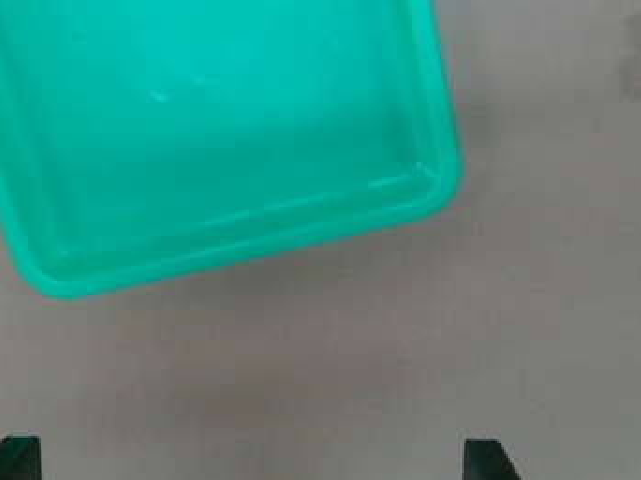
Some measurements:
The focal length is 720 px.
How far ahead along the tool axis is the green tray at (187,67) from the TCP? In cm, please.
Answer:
Roughly 36.1 cm.
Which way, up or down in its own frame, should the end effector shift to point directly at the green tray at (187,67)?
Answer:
Up.
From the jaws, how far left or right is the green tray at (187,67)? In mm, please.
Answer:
Left 71 mm.
